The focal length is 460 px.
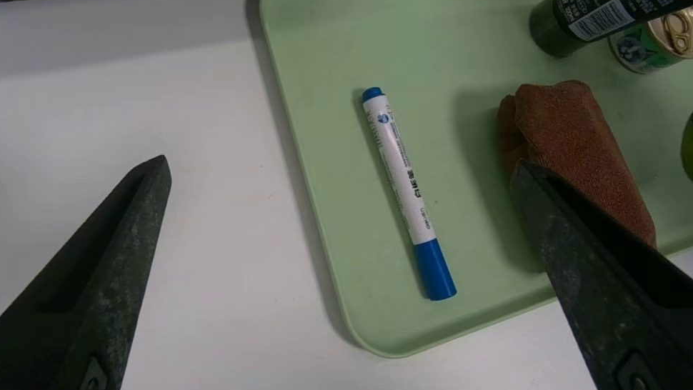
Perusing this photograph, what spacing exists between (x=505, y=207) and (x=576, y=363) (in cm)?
11.9

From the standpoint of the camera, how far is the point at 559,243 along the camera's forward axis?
10.7 centimetres

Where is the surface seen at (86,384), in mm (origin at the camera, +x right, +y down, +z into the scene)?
(-42, 30, 70)

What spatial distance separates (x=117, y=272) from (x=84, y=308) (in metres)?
0.013

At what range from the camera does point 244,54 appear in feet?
0.986

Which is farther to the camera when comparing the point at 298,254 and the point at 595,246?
the point at 298,254

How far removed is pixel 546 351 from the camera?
0.333 meters

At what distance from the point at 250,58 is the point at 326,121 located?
66 millimetres

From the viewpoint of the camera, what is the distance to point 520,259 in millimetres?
336

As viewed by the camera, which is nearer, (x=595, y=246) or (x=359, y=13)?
(x=595, y=246)

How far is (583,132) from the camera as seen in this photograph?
0.303 meters

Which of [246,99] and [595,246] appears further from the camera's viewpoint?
[246,99]

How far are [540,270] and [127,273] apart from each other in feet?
1.016

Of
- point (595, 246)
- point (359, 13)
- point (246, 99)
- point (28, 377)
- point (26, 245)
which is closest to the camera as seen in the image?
point (28, 377)

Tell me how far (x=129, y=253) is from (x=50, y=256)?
0.650 feet

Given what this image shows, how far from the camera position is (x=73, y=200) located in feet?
0.830

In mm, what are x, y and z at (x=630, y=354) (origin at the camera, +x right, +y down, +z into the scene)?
(49, 28, 85)

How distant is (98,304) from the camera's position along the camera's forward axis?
0.246 feet

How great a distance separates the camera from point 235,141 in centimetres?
28.9

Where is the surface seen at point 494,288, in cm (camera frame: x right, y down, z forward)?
(10.0, 6.3, 32.5)

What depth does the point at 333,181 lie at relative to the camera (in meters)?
0.302

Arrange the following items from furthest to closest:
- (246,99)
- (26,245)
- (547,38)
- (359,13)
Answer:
(547,38), (359,13), (246,99), (26,245)
